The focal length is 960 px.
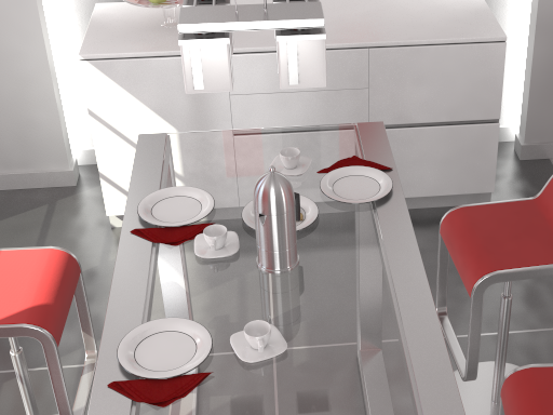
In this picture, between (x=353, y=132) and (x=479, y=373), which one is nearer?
(x=353, y=132)

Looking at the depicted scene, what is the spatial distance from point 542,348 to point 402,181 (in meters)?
1.12

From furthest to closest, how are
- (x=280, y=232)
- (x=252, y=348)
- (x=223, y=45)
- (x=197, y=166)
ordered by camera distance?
(x=197, y=166), (x=280, y=232), (x=252, y=348), (x=223, y=45)

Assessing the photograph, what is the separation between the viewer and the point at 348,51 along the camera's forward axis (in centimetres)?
408

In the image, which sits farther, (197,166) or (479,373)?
(479,373)

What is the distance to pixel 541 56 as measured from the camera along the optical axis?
4.62 meters

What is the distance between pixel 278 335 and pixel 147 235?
58 cm

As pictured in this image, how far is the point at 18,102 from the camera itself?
4678 mm

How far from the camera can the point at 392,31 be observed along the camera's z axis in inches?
163

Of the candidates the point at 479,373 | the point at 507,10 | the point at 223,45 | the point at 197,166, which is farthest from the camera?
the point at 507,10

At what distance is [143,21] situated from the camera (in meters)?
4.36

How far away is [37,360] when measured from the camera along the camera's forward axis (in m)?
3.79

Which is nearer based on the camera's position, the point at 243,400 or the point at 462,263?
the point at 243,400

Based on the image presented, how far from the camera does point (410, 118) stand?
13.9 feet

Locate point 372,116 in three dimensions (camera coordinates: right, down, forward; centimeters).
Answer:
(42, -41, 424)

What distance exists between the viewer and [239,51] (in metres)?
4.07

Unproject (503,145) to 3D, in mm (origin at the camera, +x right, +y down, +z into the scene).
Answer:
(1217, -335, 5052)

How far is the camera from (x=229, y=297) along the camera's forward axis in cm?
240

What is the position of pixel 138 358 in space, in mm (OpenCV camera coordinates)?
(-312, 344, 2227)

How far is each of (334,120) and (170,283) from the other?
6.38ft

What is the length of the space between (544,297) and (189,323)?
2.10 m

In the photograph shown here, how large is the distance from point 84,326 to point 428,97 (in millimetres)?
1827

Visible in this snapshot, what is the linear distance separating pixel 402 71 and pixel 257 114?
66 cm
